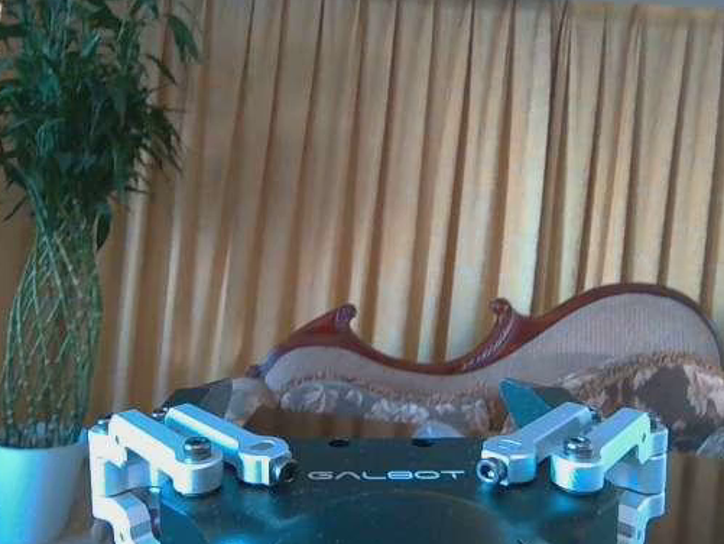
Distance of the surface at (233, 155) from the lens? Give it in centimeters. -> 263.2
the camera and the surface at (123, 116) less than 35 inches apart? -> no
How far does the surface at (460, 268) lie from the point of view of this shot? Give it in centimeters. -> 263.1
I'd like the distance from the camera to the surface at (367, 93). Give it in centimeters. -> 262.5
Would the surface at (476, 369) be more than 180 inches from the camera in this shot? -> no
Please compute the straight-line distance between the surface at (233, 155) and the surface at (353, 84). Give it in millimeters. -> 650
